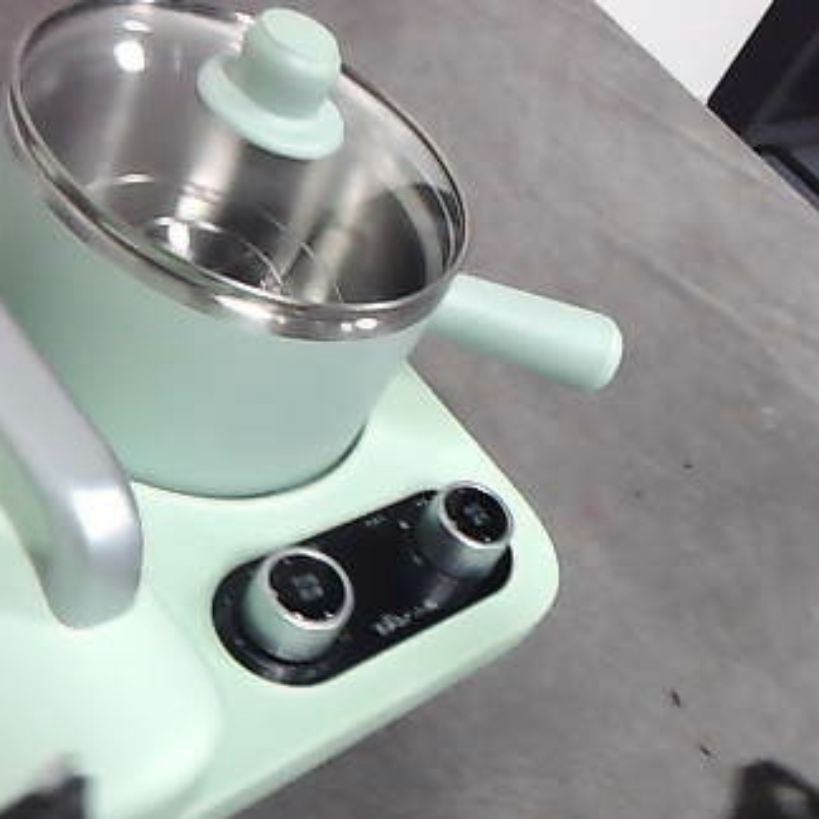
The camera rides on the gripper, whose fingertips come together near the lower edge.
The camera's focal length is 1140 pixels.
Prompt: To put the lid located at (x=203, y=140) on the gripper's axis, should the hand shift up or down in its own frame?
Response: up

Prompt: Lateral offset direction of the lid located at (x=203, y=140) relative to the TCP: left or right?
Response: left

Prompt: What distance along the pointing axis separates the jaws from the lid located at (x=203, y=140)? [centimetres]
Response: about 28.8 centimetres

